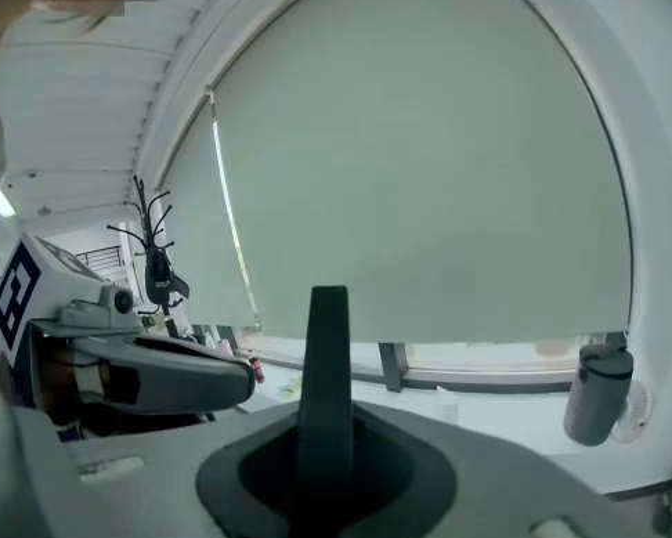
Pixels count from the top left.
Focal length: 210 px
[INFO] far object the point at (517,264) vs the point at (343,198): point at (343,198)
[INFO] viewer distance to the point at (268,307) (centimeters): 122.1
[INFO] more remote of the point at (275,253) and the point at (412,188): point at (275,253)
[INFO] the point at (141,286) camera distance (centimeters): 287.5
